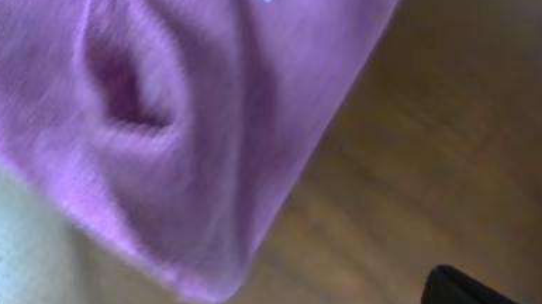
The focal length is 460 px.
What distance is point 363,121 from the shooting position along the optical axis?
20.5cm

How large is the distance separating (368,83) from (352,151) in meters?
0.030

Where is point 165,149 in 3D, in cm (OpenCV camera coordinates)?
(-3.7, -0.1, 15.6)

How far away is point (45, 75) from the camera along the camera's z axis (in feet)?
0.507

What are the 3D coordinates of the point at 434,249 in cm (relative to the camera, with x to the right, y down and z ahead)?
(7.3, 4.4, 22.1)

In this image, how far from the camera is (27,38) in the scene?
0.500 ft

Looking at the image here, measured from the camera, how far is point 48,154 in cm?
15.5

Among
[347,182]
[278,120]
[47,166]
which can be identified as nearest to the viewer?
[47,166]

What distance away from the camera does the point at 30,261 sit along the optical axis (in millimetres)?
166

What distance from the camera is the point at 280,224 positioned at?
197 millimetres

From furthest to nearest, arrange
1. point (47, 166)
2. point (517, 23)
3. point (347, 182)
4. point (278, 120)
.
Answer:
1. point (517, 23)
2. point (347, 182)
3. point (278, 120)
4. point (47, 166)

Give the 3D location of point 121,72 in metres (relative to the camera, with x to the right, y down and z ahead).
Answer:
(-0.054, -0.029, 0.159)

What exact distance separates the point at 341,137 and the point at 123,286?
0.110 metres

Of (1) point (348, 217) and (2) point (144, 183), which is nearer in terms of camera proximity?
(2) point (144, 183)

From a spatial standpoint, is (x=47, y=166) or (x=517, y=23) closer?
(x=47, y=166)

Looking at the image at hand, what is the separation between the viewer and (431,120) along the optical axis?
216 millimetres

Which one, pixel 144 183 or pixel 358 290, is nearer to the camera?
pixel 144 183

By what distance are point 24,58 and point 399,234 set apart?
17.2 centimetres

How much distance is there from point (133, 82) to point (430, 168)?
0.137m

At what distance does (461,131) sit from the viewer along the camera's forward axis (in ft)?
0.725

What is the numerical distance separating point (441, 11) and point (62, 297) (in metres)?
0.201

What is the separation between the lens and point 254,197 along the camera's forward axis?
0.176 metres

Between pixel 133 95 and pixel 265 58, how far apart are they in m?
0.053
